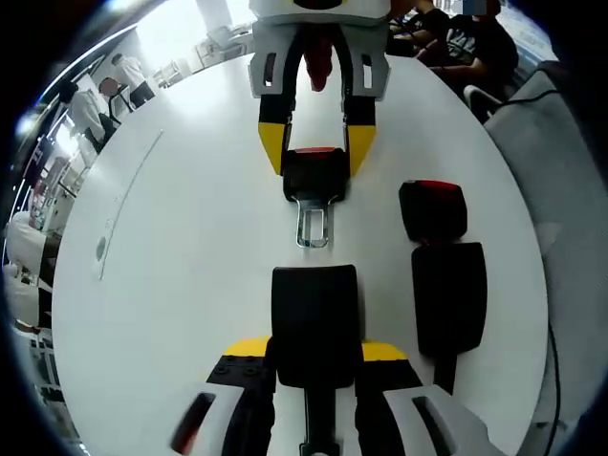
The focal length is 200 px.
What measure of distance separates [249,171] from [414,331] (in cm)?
19.1

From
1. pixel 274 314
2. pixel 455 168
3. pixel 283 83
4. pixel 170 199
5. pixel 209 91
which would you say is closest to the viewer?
pixel 274 314

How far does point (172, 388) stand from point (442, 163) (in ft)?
1.077

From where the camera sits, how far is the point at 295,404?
9.6 centimetres

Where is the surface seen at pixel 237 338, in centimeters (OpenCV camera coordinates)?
(-4.8, 7.7, 12.1)

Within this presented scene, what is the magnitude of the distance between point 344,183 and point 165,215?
18.2 centimetres

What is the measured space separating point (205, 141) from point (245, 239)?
162mm

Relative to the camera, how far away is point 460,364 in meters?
0.088

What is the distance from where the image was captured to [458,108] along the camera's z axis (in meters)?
0.204

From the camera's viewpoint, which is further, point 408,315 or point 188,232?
point 188,232

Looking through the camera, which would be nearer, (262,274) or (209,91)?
(262,274)

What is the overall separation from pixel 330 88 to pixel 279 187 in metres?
0.189

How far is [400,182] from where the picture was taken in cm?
15.6

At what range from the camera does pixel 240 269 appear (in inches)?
5.64

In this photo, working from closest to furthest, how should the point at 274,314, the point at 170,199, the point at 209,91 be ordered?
the point at 274,314 < the point at 170,199 < the point at 209,91

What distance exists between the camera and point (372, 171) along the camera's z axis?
0.164 meters

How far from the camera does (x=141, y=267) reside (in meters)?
0.159

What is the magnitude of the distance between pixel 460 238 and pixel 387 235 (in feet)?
0.216

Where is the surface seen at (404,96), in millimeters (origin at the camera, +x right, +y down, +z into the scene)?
(140, -192, 218)

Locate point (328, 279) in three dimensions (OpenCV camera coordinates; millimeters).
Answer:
(12, 26, 101)

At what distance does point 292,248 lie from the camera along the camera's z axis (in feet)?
0.474

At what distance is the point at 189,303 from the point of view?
0.449 ft

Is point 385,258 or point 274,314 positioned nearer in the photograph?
point 274,314
